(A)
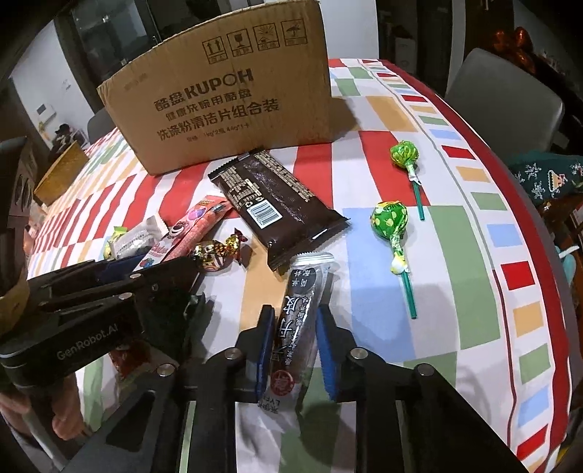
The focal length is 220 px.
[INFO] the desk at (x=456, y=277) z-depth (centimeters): 12.3
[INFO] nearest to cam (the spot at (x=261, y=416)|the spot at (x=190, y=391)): spot at (x=190, y=391)
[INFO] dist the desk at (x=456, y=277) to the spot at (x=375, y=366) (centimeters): 10.0
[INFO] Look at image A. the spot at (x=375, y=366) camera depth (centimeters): 6.9
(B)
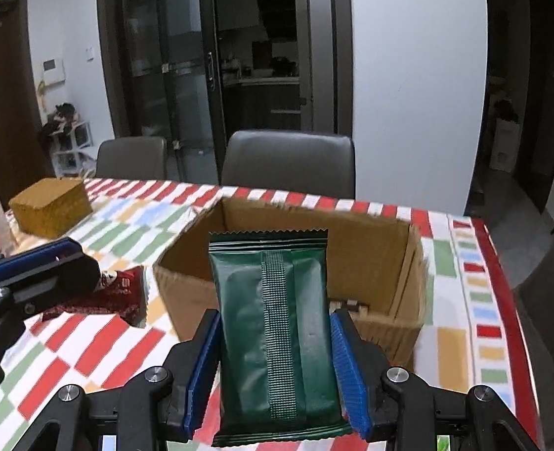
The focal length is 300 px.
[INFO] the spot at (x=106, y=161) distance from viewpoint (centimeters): 95.7
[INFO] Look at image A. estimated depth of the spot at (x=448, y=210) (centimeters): 14.9
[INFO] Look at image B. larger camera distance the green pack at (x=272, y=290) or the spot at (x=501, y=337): spot at (x=501, y=337)
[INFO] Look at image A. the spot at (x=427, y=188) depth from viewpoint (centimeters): 16.4
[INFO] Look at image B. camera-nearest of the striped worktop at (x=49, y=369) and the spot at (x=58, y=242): spot at (x=58, y=242)
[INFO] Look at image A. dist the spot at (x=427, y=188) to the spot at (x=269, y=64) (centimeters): 16.8
